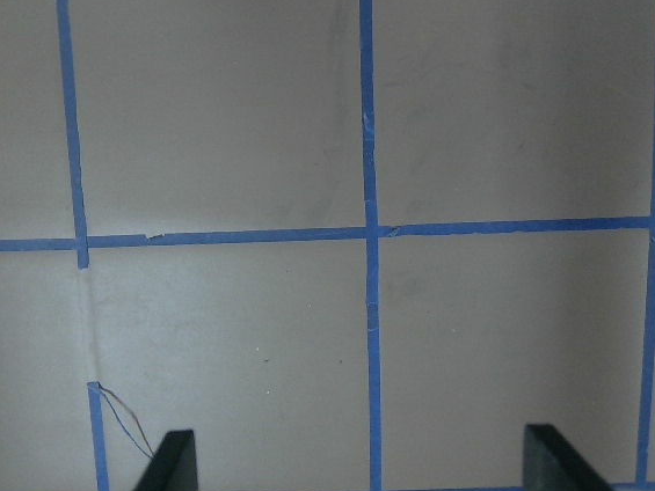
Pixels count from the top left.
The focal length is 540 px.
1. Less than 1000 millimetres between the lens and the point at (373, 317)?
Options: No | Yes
Yes
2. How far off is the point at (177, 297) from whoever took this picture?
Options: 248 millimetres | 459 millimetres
459 millimetres
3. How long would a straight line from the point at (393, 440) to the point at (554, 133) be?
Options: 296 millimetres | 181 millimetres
296 millimetres
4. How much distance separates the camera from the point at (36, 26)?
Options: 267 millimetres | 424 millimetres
424 millimetres
